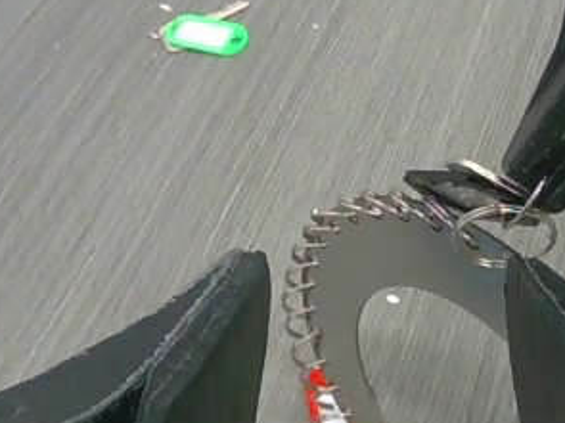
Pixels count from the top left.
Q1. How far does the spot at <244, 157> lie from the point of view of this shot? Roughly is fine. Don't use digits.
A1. thirty-seven centimetres

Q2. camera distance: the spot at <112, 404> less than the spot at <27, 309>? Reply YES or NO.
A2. YES

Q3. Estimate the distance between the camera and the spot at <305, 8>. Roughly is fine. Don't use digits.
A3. forty-two centimetres

